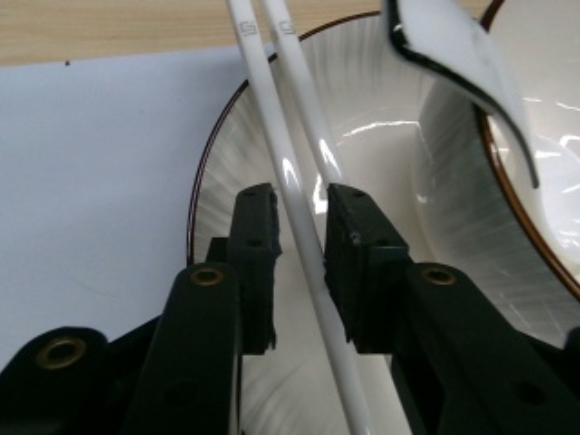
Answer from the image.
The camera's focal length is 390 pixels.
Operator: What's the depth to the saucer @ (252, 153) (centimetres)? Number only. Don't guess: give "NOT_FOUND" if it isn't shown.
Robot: 12.8
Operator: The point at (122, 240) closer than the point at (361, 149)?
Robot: yes
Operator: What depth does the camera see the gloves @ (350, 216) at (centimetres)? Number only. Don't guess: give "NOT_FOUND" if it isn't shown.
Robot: NOT_FOUND
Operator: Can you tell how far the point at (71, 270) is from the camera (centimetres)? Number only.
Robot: 12.4
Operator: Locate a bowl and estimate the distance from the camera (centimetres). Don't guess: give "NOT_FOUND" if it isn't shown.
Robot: (562, 173), 13.6 cm
